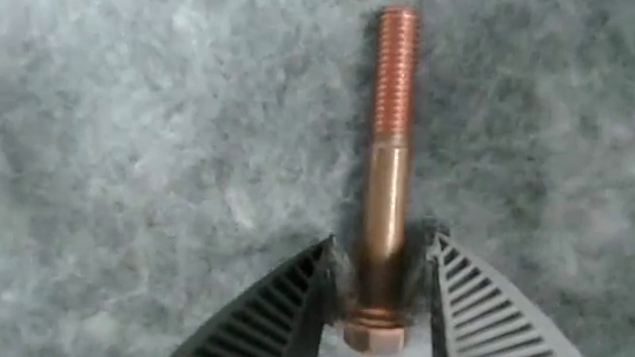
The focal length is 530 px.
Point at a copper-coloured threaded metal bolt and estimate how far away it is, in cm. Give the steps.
Pixel: (390, 156)
Edge pixels: (372, 353), (410, 7)
Apparent size = sqrt((410 - 372)^2 + (353 - 7)^2) = 348 px
Physical size ≈ 7.3 cm
Depth = focal length * physical size / apparent size = 530 * 7.3 / 348 = 11.1 cm
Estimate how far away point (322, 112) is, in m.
0.120
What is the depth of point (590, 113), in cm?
11.5
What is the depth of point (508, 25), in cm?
11.3
